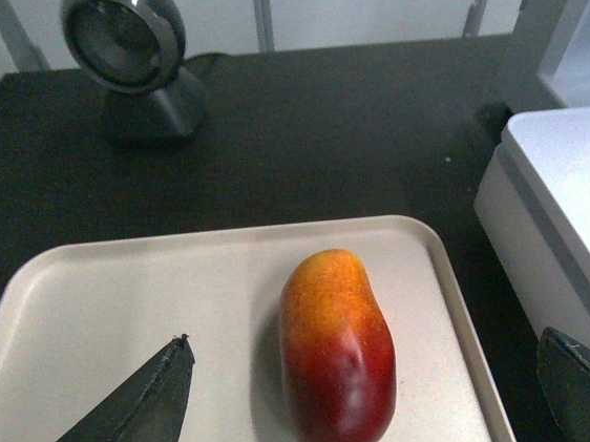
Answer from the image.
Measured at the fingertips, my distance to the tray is 253 mm.
